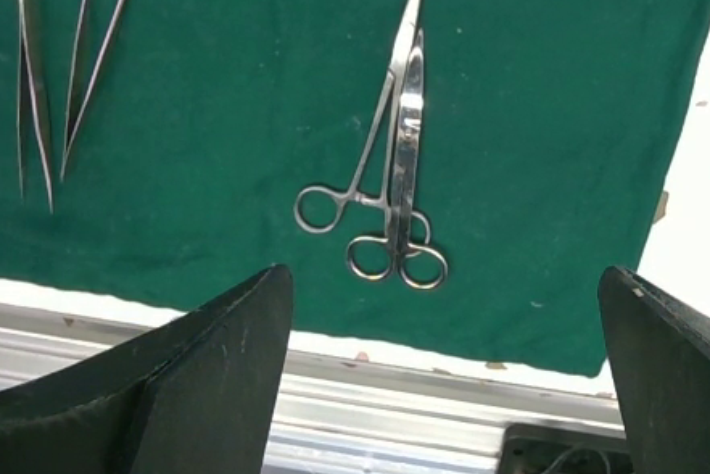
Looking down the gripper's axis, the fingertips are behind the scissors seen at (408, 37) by 14.5 centimeters.
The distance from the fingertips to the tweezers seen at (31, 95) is 26.1 centimeters.
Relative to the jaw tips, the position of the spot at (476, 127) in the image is higher.
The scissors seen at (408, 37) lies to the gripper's left.
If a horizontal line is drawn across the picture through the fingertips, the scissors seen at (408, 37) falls above it.
